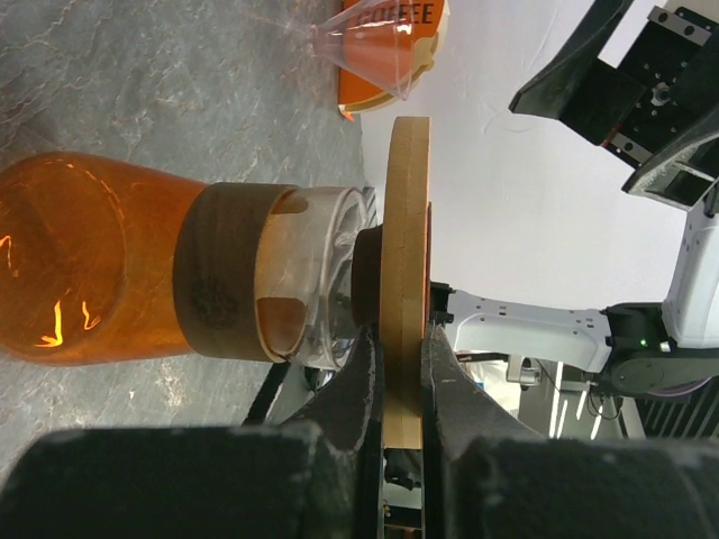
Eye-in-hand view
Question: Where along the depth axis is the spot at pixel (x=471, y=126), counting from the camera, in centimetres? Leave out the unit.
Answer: 75.7

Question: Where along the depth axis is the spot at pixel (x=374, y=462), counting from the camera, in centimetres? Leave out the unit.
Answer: 4.2

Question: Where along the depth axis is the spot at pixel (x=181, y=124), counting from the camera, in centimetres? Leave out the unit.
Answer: 30.0

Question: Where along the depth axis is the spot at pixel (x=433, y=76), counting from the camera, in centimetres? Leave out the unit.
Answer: 72.8

